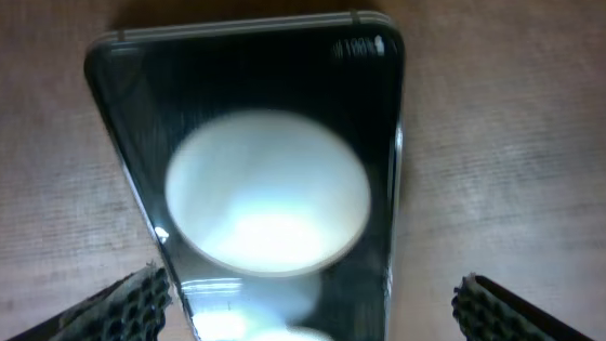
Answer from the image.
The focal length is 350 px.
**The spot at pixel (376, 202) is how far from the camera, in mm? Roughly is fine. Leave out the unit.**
97

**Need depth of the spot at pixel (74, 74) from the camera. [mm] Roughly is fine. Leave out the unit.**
89

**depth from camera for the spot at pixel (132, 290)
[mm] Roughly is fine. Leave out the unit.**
89

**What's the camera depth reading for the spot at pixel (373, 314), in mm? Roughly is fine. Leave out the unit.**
124

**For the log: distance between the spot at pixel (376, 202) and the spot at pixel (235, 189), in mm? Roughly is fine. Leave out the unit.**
38

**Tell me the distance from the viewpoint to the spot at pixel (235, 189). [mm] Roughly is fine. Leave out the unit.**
92

